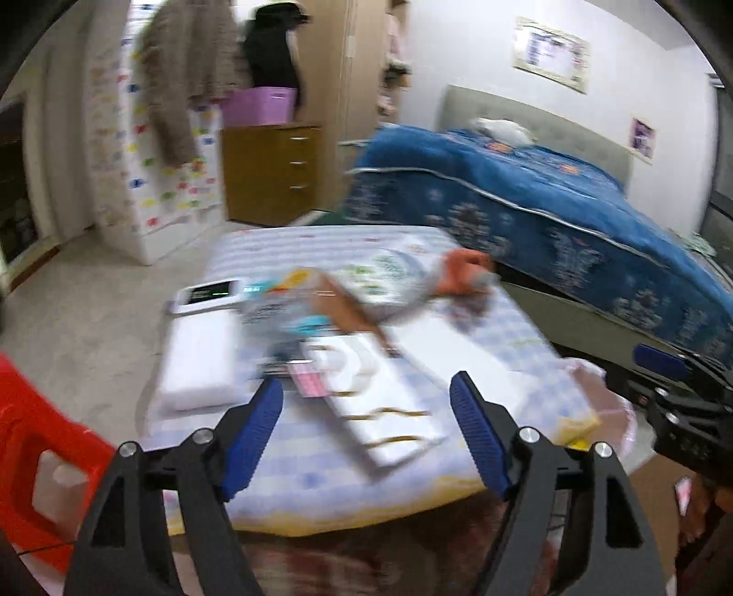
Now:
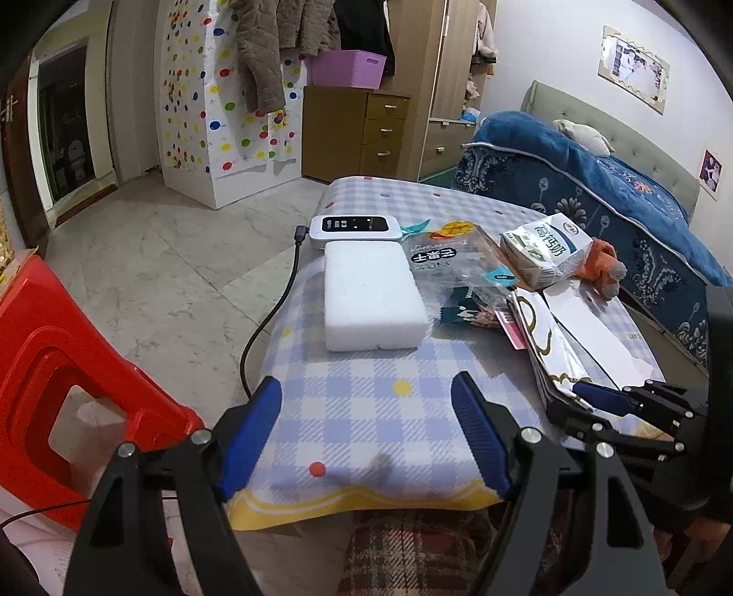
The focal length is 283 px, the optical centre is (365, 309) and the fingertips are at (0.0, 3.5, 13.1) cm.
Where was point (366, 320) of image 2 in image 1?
[192, 385]
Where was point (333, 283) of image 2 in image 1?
[173, 355]
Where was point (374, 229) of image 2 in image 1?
[220, 295]
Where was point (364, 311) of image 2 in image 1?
[191, 377]
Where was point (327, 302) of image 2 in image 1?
[167, 373]
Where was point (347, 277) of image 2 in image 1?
[183, 349]
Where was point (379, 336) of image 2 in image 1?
[201, 397]
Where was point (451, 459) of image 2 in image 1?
[260, 494]
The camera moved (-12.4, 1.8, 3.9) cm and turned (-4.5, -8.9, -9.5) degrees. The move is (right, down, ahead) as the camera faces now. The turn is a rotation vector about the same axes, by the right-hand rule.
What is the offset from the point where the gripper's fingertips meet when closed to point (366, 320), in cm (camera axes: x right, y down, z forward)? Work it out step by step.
In image 1: (192, 385)
Lens distortion: too large to triangulate
Estimated depth ~ 18.0 cm
Right of the camera = (x - centre x) * depth / focal length = (366 - 365) * 18.0 / 283 = 0.1 cm
Down from the camera = (y - centre y) * depth / focal length = (320 - 309) * 18.0 / 283 = 0.7 cm
From the fingertips = (right, down, depth) - fingertips = (0.1, 0.7, 18.0) - (0.0, 3.5, 13.1) = (0.1, -2.8, 4.9) cm
Between the fingers? no
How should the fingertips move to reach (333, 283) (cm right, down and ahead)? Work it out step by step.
In image 1: (173, 355)
Lens distortion: too large to triangulate
Estimated depth ~ 20.0 cm
Right of the camera = (x - centre x) * depth / focal length = (333 - 365) * 20.0 / 283 = -2.3 cm
Down from the camera = (y - centre y) * depth / focal length = (283 - 309) * 20.0 / 283 = -1.8 cm
From the fingertips = (right, down, depth) - fingertips = (-2.3, -1.8, 20.0) - (0.0, 3.5, 13.1) = (-2.3, -5.3, 6.9) cm
Between the fingers? no
